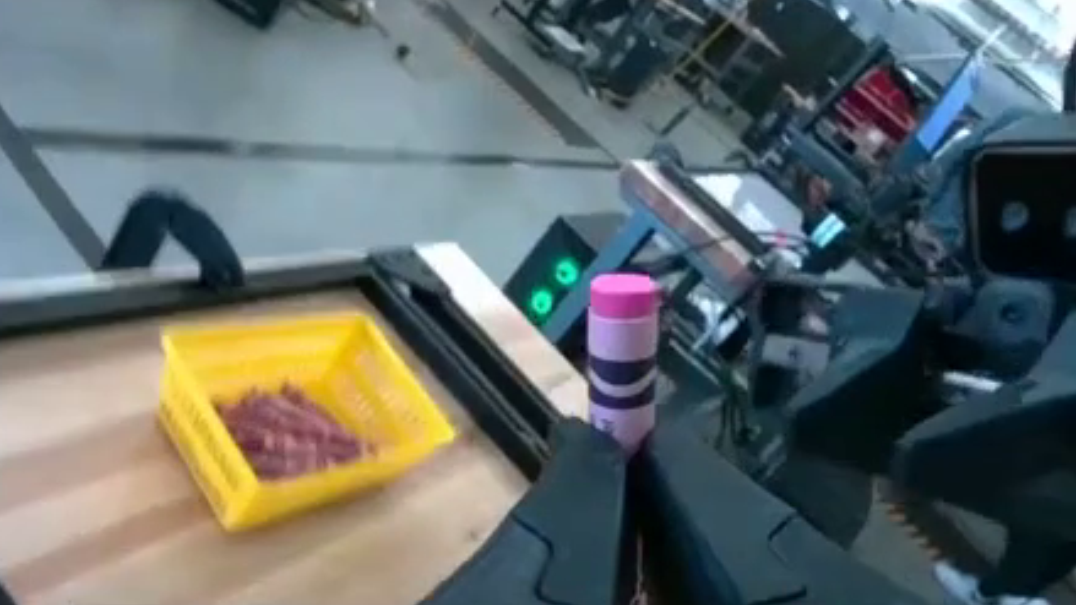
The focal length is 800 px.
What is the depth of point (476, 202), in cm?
324.2
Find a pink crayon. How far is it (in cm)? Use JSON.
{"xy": [626, 292], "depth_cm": 9.8}
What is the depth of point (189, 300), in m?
0.522
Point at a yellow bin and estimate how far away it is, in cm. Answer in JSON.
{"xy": [324, 353], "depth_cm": 53.5}
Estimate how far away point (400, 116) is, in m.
3.428
